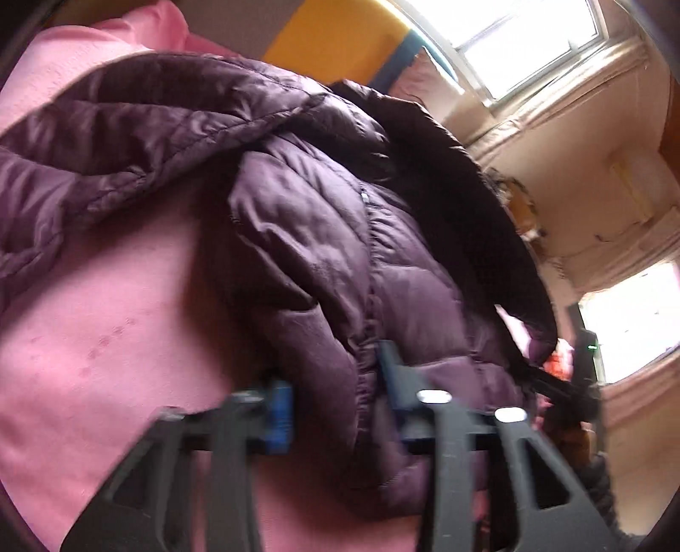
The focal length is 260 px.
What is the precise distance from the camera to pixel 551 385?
21.5 cm

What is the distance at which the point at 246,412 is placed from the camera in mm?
65

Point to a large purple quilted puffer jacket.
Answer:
(306,221)

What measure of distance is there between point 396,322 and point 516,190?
231.3 centimetres

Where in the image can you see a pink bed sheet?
(106, 306)

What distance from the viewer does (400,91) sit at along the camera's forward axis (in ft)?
2.50

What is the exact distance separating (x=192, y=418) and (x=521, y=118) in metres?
1.87

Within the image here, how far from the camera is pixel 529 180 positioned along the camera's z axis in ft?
5.82

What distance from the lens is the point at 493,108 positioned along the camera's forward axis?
1.22 m

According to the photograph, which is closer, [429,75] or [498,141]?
[429,75]

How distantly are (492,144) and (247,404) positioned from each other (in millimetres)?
1764

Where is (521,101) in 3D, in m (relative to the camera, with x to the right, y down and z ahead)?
(1.183, -1.187, 1.070)

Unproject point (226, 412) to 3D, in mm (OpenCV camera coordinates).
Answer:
(-33, 37, 64)

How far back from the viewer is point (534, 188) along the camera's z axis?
1.86m

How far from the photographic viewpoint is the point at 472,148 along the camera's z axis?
133.5 cm

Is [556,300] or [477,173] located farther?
[556,300]

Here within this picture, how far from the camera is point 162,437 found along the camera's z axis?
0.05 meters

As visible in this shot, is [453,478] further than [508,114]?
No

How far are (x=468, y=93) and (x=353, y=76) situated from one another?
852mm
